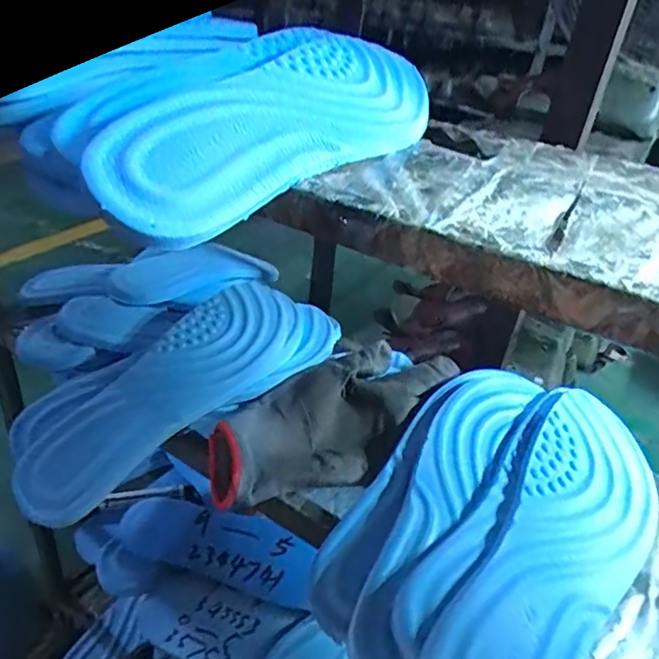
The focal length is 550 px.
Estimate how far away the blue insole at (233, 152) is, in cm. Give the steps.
Endpoints: (99, 204), (407, 60)
True size ≈ 16.9 cm
Apparent size = sqrt((407 - 99)^2 + (204 - 60)^2) = 340 px
Distance = focal length * true size / apparent size = 550 * 16.9 / 340 = 27.3 cm
